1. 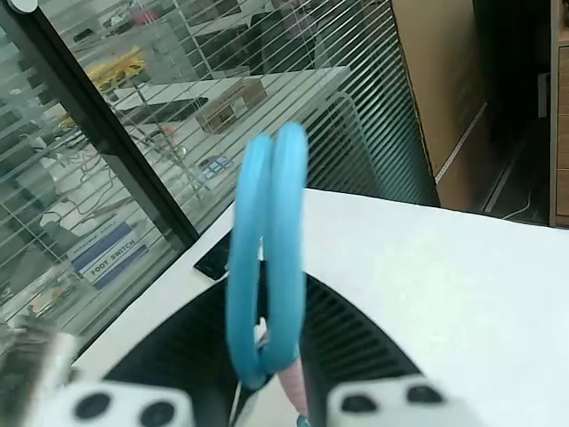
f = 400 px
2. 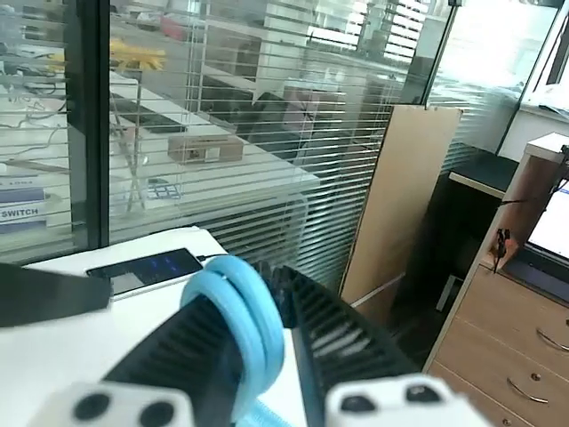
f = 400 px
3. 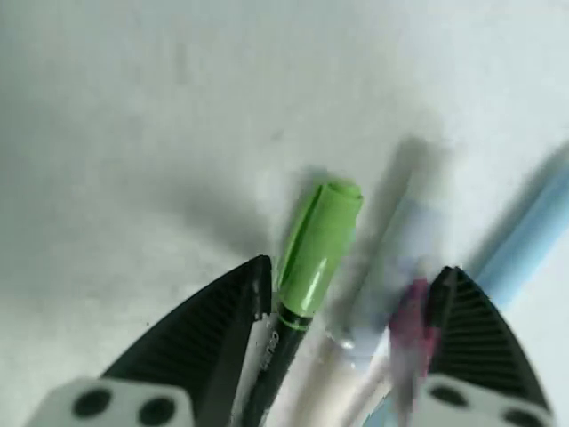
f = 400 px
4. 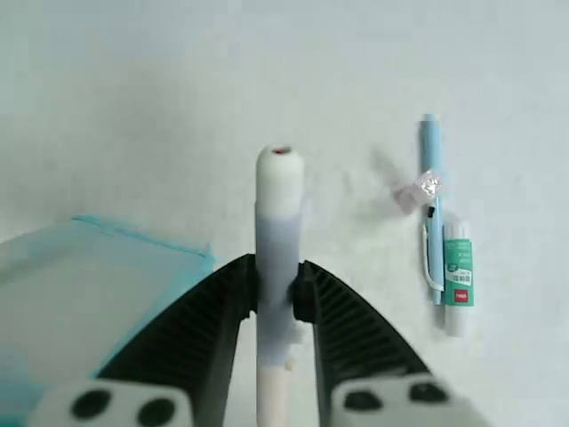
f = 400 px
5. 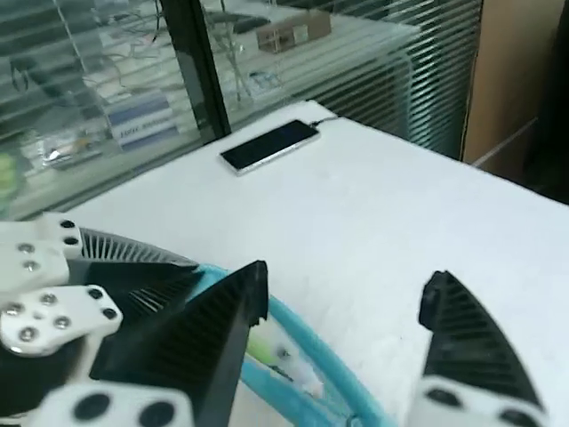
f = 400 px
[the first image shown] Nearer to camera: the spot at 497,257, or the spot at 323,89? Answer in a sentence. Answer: Of the spot at 323,89 and the spot at 497,257, the one nearer the lens is the spot at 497,257.
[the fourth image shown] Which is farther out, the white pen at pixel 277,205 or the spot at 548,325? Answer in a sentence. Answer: Of the white pen at pixel 277,205 and the spot at 548,325, the more distant from the viewpoint is the spot at 548,325.
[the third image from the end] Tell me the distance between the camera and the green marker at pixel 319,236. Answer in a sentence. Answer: As far as I can tell, the green marker at pixel 319,236 is 13.3 cm from the camera.
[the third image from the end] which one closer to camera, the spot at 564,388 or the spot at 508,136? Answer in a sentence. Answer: For the spot at 564,388 versus the spot at 508,136, closer to the camera is the spot at 508,136.
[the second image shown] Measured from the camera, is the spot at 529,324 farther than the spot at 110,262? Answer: yes
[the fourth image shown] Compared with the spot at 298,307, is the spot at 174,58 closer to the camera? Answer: no
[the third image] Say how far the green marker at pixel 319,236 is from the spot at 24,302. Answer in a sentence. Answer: The spot at 24,302 lies at a distance from the green marker at pixel 319,236 of about 11.5 cm.
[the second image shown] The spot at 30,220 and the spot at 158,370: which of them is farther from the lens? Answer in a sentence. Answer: Of the spot at 30,220 and the spot at 158,370, the one sitting further away is the spot at 30,220.
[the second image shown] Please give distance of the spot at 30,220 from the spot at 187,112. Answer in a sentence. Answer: As the crow flies, the spot at 30,220 to the spot at 187,112 is 31.6 cm.
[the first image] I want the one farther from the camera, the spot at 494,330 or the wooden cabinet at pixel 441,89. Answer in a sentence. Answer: Of the two, the spot at 494,330 and the wooden cabinet at pixel 441,89, the farther is the wooden cabinet at pixel 441,89.
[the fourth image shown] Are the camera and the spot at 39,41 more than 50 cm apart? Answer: no
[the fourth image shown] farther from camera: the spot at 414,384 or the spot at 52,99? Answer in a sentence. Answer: Ranking the spot at 414,384 and the spot at 52,99 by depth, the farther comes out as the spot at 52,99.
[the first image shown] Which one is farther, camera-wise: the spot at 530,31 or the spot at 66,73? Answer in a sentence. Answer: Depth comparison of the spot at 530,31 and the spot at 66,73: the farther is the spot at 530,31.
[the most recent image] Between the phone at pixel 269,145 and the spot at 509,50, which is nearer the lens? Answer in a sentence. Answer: Comparing the spot at 509,50 and the phone at pixel 269,145, the smaller distance from the camera belongs to the phone at pixel 269,145.
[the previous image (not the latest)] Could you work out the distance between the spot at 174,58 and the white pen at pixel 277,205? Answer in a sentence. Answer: The direct distance between the spot at 174,58 and the white pen at pixel 277,205 works out to 27.7 cm.
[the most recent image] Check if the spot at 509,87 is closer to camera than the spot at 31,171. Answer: no
